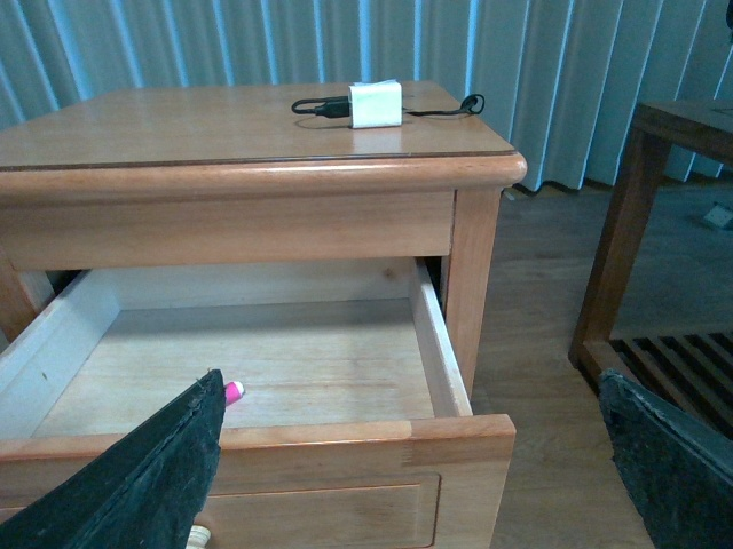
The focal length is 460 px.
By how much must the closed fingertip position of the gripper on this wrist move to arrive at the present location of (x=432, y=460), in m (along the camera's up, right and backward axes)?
(-0.076, 0.027, -0.147)

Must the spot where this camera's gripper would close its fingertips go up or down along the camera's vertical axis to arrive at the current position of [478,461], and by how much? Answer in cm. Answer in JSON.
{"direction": "down", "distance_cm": 7.8}

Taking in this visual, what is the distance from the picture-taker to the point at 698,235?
1.345 metres

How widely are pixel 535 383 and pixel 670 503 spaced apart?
2.657 feet

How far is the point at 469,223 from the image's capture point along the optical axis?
381 mm

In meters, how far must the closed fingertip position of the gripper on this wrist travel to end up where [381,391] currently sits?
0.320

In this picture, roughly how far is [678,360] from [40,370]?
0.948 meters

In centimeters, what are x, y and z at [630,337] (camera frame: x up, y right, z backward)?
(-11.3, 51.2, -88.2)

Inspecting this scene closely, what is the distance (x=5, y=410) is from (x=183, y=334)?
0.172 metres

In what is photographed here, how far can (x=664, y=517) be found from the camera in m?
0.080

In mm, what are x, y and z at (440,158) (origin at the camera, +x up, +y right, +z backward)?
(94, 56, -352)

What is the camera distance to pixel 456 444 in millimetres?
242

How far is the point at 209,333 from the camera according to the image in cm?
48.8

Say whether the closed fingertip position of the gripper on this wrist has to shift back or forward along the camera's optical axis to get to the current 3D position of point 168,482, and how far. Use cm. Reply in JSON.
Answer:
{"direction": "back", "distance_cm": 2.2}

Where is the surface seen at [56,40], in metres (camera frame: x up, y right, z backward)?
(0.638, -0.826, -1.200)

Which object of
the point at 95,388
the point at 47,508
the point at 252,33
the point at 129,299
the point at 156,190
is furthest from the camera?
the point at 252,33

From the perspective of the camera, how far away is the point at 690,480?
73 millimetres

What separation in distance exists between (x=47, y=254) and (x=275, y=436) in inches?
10.92

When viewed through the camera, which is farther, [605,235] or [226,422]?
[605,235]

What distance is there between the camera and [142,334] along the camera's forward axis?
48.7cm

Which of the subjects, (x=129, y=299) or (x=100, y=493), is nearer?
(x=100, y=493)

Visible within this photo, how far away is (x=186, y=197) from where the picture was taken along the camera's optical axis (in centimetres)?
35.0

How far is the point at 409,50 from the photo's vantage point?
1402mm

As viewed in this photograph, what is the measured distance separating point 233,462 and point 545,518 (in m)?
0.539

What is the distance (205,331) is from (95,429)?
0.466 feet

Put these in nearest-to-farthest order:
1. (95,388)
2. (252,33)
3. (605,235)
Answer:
(95,388) < (605,235) < (252,33)
